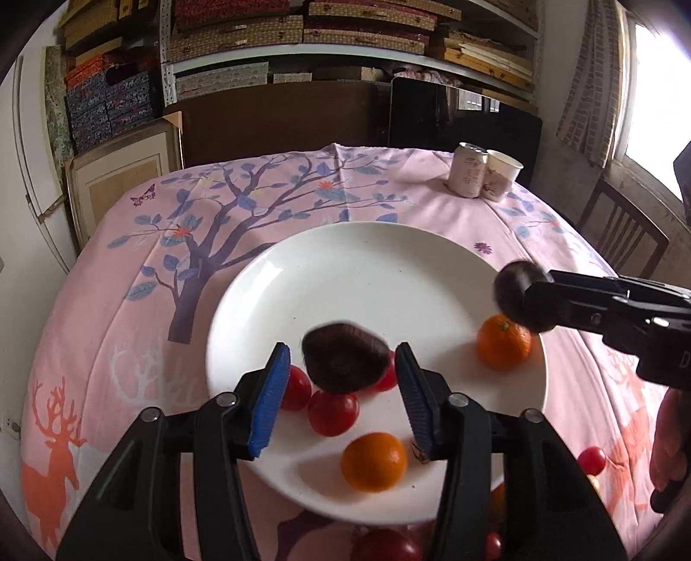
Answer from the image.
Prompt: I want to know how far the spot at pixel (504, 151) is from the camera.
Response: 1085 millimeters

Prompt: The spot at pixel (326, 240) is how far from the camera?
Response: 257 millimeters

Prompt: Guess how far the spot at pixel (229, 228) is from the lens.
Response: 313 millimeters

